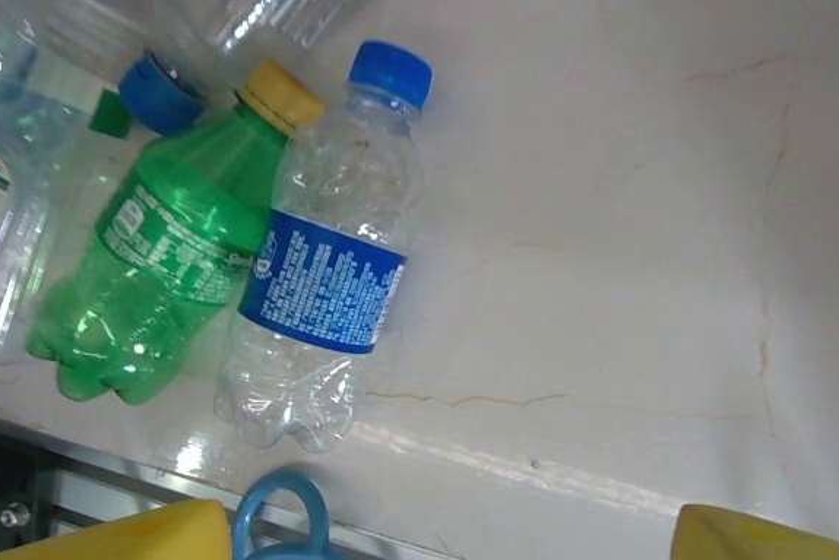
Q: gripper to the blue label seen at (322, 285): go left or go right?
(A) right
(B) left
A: (B) left
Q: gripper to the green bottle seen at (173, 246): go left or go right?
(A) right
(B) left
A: (B) left
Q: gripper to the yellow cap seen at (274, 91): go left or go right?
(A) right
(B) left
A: (B) left
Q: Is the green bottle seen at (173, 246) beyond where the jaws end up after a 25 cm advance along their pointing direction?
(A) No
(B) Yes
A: (A) No
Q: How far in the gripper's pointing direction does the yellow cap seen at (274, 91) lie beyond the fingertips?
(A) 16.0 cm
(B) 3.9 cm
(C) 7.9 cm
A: (A) 16.0 cm
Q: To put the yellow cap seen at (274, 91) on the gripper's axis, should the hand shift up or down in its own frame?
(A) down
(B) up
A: (B) up
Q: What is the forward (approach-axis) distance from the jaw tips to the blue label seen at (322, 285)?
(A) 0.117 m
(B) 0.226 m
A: (A) 0.117 m
